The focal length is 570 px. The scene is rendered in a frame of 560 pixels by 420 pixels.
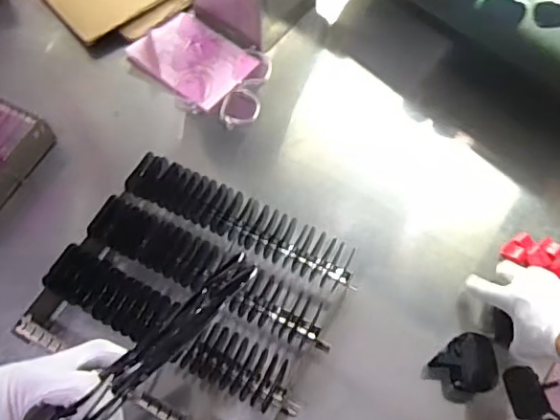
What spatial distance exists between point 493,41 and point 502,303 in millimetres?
379

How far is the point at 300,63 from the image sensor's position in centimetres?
93.8

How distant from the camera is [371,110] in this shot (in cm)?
94.6

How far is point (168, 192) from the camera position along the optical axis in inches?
27.67

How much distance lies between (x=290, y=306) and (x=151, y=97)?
0.452 metres

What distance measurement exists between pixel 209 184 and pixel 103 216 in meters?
0.131

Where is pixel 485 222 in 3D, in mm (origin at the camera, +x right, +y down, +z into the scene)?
(279, 16, 779)

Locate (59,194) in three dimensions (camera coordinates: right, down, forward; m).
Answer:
(-0.331, -0.024, 0.851)

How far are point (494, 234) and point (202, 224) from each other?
0.392m

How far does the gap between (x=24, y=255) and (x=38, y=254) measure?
20 millimetres

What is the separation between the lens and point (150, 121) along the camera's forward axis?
3.014 ft

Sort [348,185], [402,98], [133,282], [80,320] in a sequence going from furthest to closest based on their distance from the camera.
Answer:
1. [402,98]
2. [348,185]
3. [80,320]
4. [133,282]

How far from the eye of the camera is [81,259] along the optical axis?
660mm

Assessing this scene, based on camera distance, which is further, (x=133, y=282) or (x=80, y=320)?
(x=80, y=320)

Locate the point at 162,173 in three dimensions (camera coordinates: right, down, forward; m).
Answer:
(-0.148, -0.047, 0.712)

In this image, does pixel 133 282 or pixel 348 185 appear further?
pixel 348 185

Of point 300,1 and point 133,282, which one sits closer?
point 133,282

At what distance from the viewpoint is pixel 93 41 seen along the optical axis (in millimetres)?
900

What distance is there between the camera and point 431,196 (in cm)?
80.6

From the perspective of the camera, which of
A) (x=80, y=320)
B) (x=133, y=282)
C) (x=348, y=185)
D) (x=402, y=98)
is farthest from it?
(x=402, y=98)

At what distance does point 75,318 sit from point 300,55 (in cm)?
53.5

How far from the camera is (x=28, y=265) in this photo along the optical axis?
80.7 centimetres

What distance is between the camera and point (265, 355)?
0.624 metres
